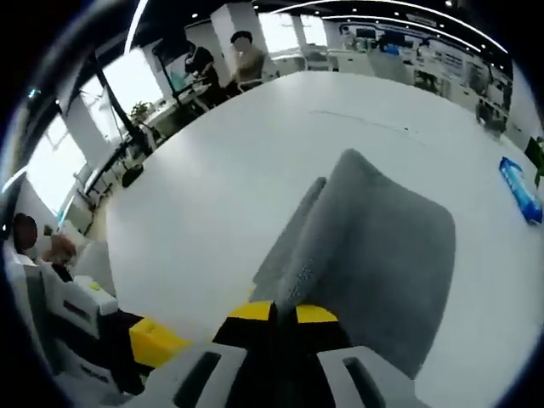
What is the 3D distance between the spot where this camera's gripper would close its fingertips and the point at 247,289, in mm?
60

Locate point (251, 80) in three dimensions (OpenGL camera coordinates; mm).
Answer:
(-302, 1465, -1527)

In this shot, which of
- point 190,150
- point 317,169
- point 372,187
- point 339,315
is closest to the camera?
point 339,315

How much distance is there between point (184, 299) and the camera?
0.170 m

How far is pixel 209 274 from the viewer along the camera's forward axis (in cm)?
18.5

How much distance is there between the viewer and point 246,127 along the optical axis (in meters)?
0.390

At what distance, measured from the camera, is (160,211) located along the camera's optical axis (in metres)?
0.278

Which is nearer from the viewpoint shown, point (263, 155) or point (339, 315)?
point (339, 315)

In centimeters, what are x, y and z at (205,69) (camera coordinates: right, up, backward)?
(-88.0, 174.4, -147.3)

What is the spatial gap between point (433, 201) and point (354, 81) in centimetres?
68.7

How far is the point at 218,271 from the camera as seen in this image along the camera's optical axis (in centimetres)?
18.5

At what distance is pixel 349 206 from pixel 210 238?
6.62 inches

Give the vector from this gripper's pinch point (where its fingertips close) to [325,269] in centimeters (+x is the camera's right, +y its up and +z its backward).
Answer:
(2.9, 0.9, -1.6)

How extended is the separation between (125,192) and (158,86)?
3.763 metres

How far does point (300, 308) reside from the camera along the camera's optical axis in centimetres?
9.6

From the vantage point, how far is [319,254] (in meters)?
0.137

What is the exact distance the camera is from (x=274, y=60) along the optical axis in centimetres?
205.0

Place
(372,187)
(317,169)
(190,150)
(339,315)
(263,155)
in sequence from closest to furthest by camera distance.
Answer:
(339,315) → (372,187) → (317,169) → (263,155) → (190,150)

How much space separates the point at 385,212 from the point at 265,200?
14.6 centimetres

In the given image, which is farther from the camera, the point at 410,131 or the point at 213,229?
the point at 410,131

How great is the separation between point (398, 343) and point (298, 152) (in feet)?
0.939

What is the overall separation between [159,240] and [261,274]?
0.183m

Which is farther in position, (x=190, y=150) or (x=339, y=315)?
(x=190, y=150)

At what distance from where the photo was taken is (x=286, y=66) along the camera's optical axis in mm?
2046

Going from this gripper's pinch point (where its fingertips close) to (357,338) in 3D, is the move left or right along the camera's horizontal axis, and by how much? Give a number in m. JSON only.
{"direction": "right", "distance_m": 0.052}

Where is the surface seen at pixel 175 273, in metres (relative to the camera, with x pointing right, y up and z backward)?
(-0.132, -0.074, -0.194)

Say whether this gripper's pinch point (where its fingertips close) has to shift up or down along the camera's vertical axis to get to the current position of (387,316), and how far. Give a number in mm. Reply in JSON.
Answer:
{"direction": "down", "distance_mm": 28}
